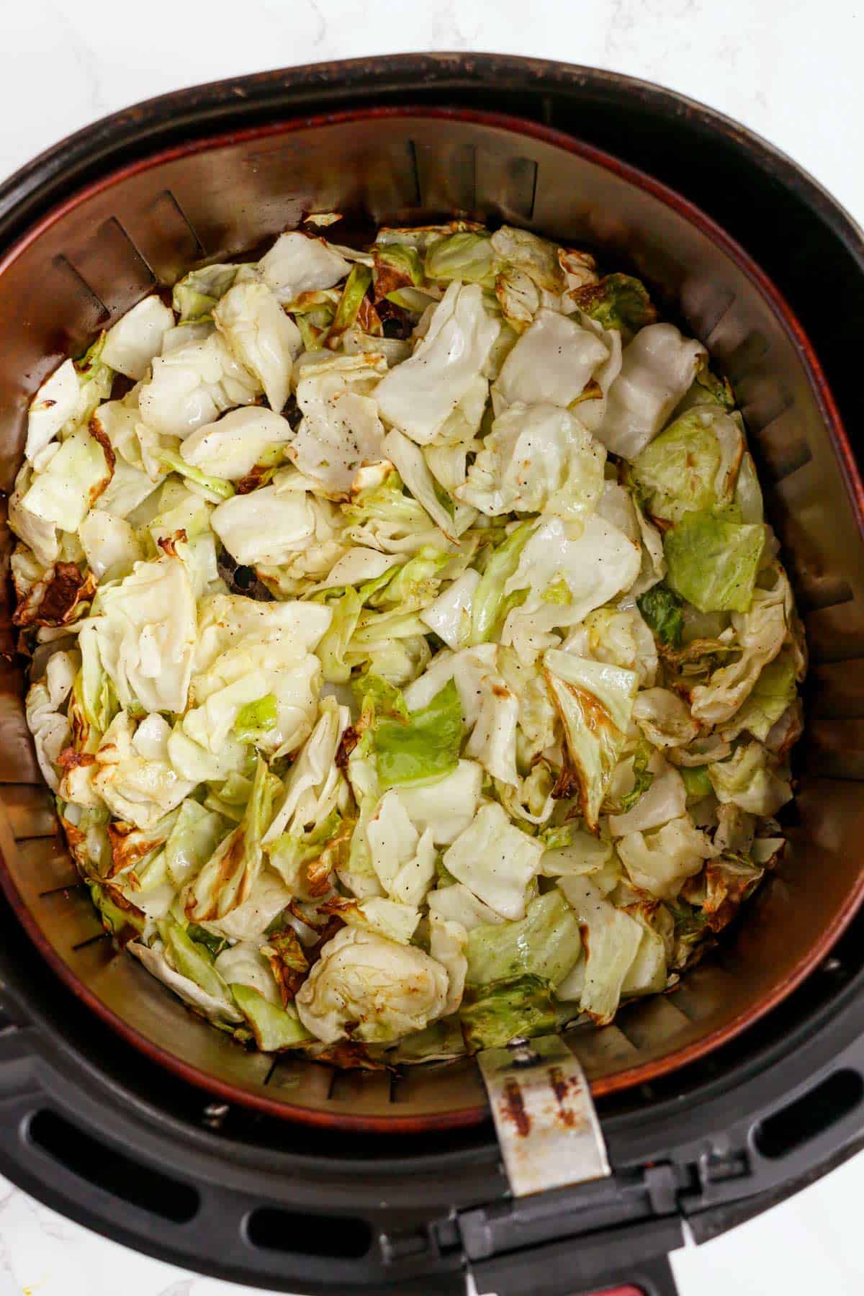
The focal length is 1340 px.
The estimated width of the basket vent slot seen at (111, 1169) is 0.9 centimetres.
From the image, the width of the cooked cabbage is estimated at 19.1 centimetres.
Measured point to point, the metal release latch seen at (543, 1114) and the cooked cabbage seen at (405, 641) are 12.2 centimetres apart.
